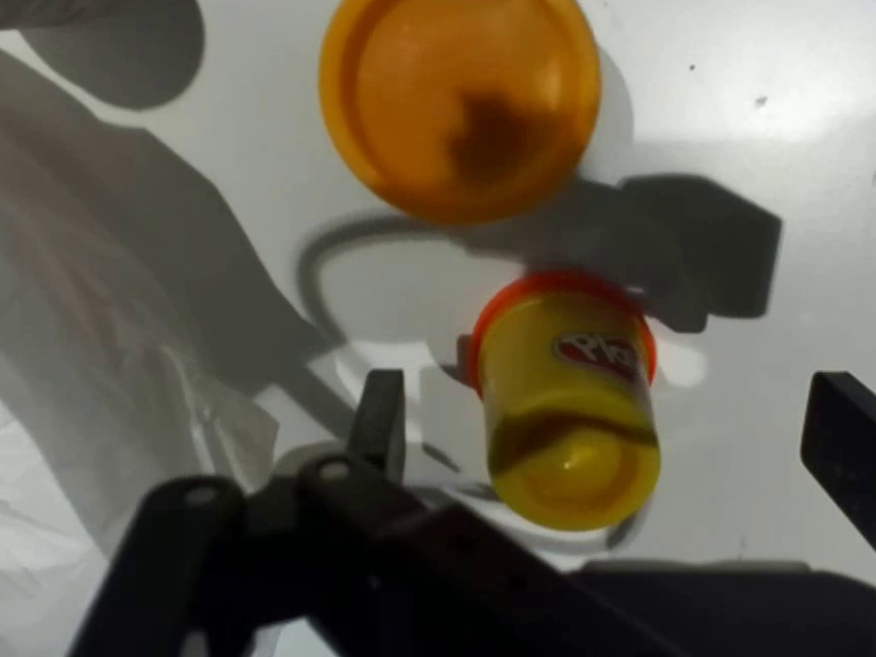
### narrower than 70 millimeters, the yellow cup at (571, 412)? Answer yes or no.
Yes.

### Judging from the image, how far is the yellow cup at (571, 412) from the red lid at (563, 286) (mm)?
Roughly 50 millimeters.

